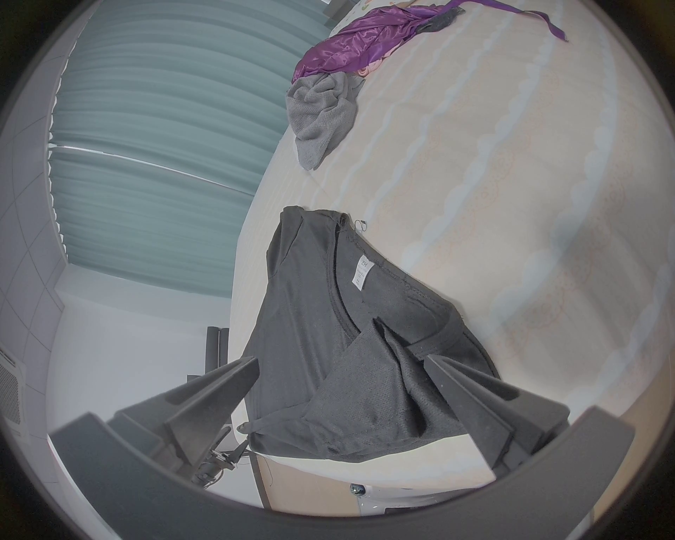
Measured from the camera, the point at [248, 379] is 0.079 m away.
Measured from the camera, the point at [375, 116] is 0.226 m away.
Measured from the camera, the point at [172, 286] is 1.900 m away.
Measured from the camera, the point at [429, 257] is 0.136 m away.
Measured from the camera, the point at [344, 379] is 0.162 m away.
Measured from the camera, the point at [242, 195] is 1.480 m away.
